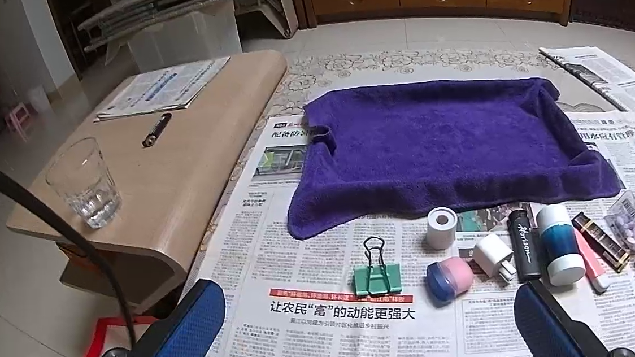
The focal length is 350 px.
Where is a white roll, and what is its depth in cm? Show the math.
Position in the image: (443, 221)
Edges: (440, 250), (442, 207)
Span in the image = √((442 − 440)² + (250 − 207)²) = 43 px
Physical span ≈ 4.1 cm
Depth = focal length × physical span ÷ span in the image = 350 × 4.1 ÷ 43 = 33.4 cm
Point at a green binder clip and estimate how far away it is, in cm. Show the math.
Position in the image: (380, 279)
Edges: (355, 267), (398, 264)
Span in the image = √((398 − 355)² + (267 − 264)²) = 43 px
Physical span ≈ 3.9 cm
Depth = focal length × physical span ÷ span in the image = 350 × 3.9 ÷ 43 = 31.7 cm
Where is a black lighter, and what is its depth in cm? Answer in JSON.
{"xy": [524, 249], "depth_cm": 30.6}
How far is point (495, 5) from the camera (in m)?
1.922
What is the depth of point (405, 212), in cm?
35.8
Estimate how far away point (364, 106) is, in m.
0.502
